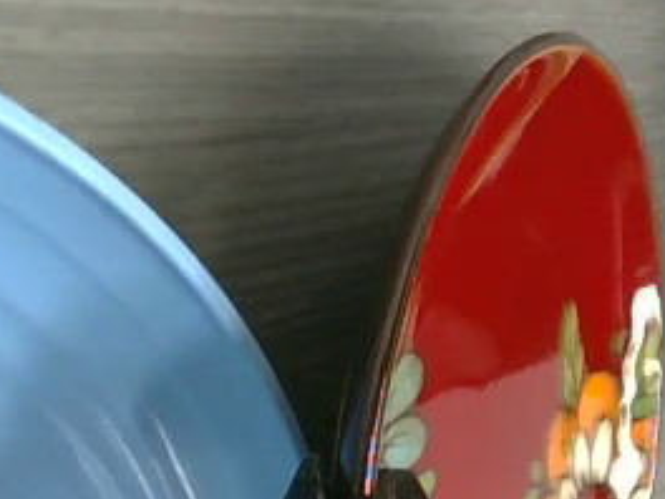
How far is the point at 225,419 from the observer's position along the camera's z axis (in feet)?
0.49

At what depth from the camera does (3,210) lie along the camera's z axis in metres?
0.12

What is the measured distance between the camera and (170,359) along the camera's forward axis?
145 mm

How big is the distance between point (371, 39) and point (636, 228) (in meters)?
0.07

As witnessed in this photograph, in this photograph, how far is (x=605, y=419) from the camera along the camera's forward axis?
23.4 cm

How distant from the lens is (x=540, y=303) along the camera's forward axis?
211 mm

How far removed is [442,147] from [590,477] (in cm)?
11.6

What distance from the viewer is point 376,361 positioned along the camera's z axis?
0.448 feet

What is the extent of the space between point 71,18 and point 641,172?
0.12 meters

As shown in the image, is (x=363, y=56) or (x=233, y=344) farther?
(x=363, y=56)

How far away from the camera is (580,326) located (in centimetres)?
22.2

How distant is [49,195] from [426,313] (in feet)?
0.27

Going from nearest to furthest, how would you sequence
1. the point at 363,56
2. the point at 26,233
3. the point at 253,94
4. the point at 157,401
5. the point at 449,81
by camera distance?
1. the point at 26,233
2. the point at 157,401
3. the point at 253,94
4. the point at 363,56
5. the point at 449,81

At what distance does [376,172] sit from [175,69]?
52 mm

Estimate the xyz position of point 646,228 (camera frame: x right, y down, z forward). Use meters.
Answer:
(0.072, -0.005, 0.224)

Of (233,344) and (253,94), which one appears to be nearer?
(233,344)

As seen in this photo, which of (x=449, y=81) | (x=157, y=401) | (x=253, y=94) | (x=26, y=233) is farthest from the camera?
(x=449, y=81)

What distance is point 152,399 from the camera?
0.15 metres

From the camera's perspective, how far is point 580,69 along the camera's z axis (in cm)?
18.9

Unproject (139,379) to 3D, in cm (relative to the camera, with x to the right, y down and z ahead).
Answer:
(-2.8, 1.9, 14.6)

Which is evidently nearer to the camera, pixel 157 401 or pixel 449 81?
pixel 157 401

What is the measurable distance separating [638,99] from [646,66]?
0.01 meters

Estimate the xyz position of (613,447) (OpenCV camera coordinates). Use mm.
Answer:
(69, 48, 236)
